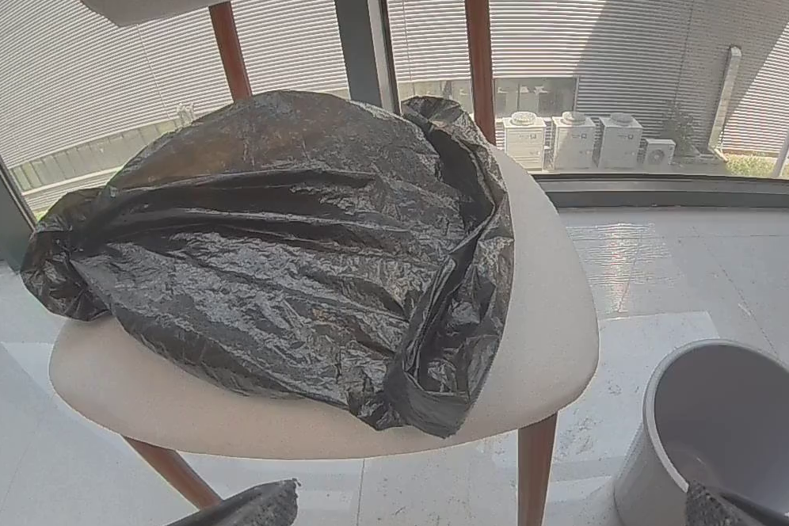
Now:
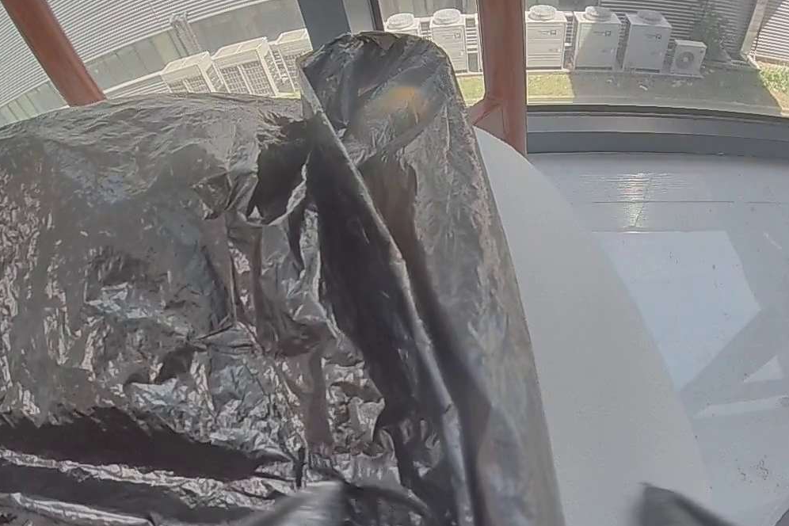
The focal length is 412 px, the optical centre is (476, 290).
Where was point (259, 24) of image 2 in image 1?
hidden
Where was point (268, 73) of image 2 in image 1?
hidden
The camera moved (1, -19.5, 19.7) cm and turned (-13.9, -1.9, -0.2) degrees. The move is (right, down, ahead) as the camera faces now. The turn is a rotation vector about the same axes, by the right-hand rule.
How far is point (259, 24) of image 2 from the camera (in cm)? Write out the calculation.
In image 1: hidden, so can't triangulate
Depth by eye: about 56.5 cm
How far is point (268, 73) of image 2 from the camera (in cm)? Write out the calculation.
In image 1: hidden, so can't triangulate
Depth by eye: about 64.6 cm
